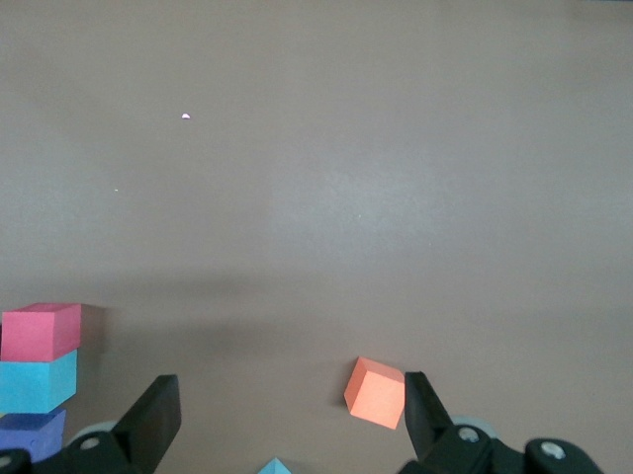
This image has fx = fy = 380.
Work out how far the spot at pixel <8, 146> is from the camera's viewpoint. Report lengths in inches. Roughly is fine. Around 20 in
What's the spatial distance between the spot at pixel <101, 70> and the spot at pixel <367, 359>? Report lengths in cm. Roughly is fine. Around 53 cm
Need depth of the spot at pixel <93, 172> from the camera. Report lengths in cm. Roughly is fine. Around 51 cm
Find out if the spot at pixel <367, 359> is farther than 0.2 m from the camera Yes
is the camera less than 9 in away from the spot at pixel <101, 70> No
